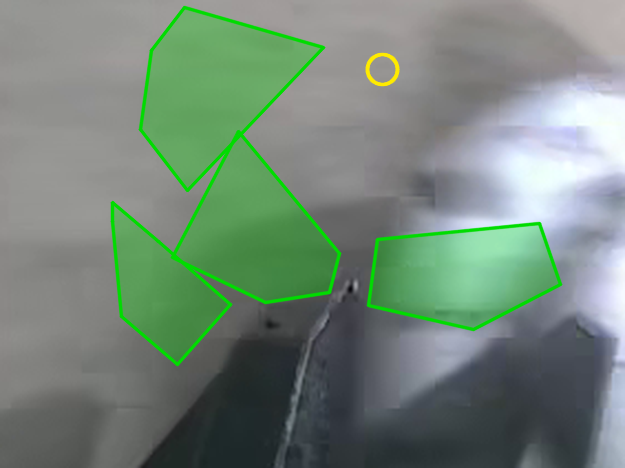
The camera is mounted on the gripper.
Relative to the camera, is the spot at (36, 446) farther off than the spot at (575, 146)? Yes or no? No.
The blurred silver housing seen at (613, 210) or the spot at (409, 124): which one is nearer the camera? That would be the blurred silver housing seen at (613, 210).
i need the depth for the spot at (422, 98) 184 mm, roughly.
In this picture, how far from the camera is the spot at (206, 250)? Its depth is about 142 mm.
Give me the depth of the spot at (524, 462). I'd estimate 111 mm.
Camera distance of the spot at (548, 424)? That's 112 mm.
